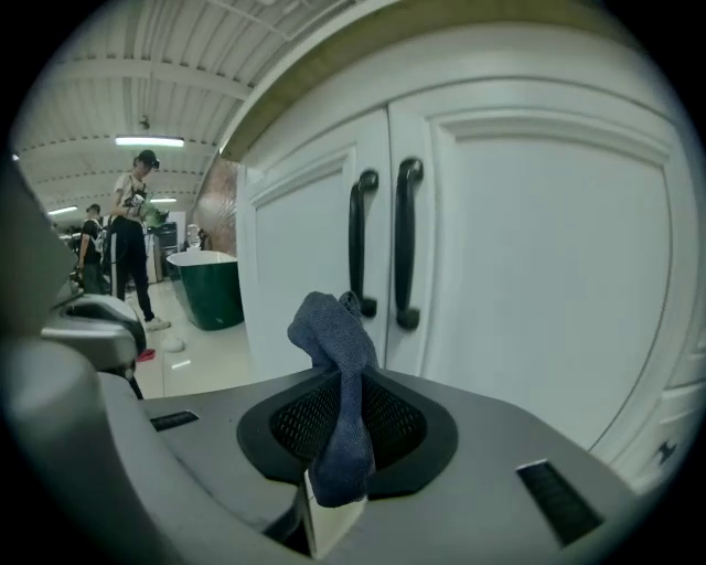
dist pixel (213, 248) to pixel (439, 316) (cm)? 328.4 centimetres
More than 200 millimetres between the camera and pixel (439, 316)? no
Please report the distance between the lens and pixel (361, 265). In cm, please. 12.5 centimetres
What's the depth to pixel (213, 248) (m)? 2.294 metres
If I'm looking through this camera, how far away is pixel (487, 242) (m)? 0.090 metres
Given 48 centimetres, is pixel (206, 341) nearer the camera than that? no
